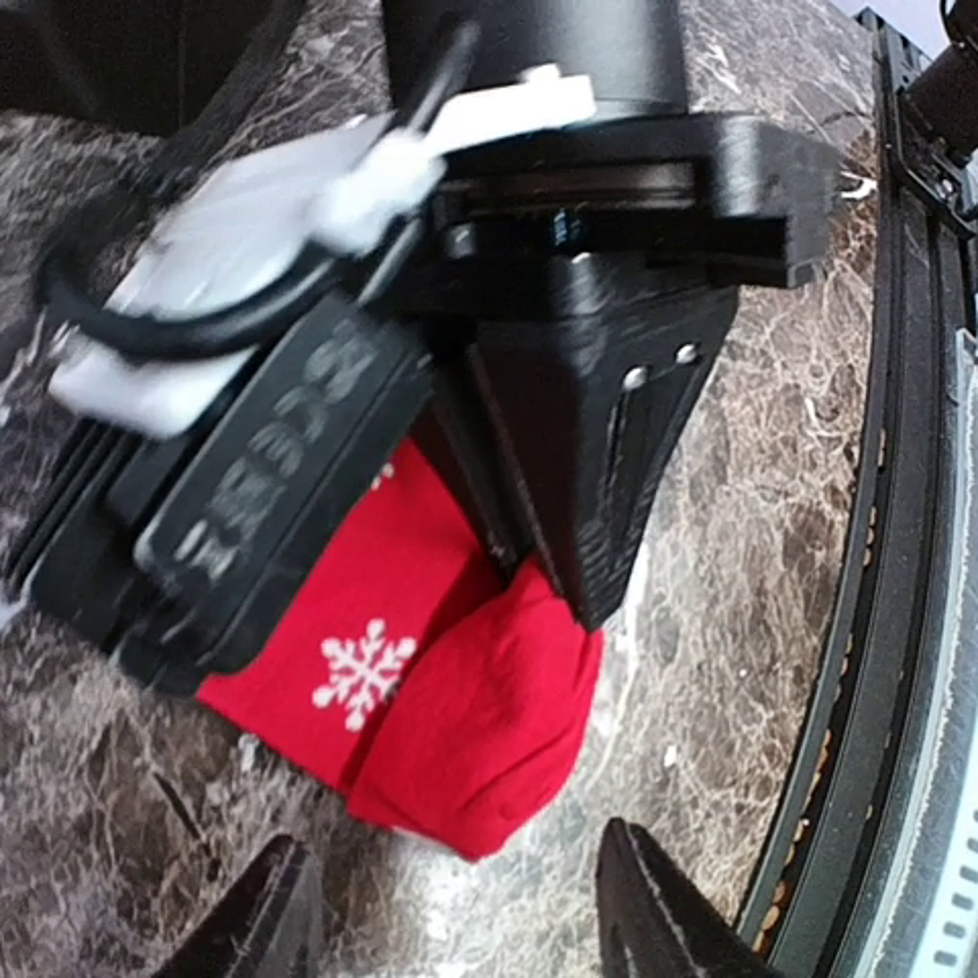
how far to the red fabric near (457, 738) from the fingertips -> 0.043 m
